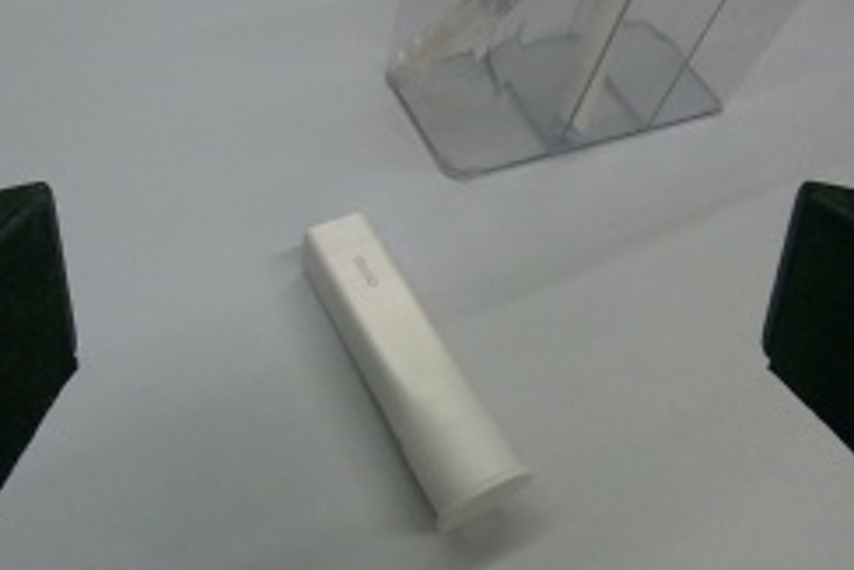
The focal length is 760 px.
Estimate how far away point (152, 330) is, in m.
0.218
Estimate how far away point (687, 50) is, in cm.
25.6
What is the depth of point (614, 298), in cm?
24.3
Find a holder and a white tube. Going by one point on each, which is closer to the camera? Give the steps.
Holder: pixel (617, 47), depth: about 23.7 cm
White tube: pixel (470, 470), depth: about 18.0 cm
Compare the depths: 18.0 < 23.7
Closer to the camera: white tube
